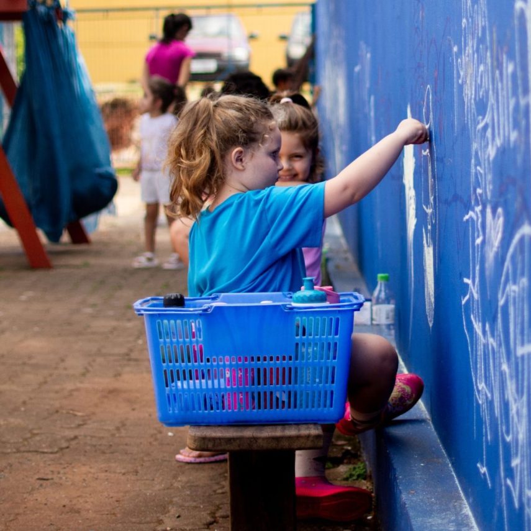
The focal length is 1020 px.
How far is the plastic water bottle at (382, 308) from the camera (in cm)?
481.6
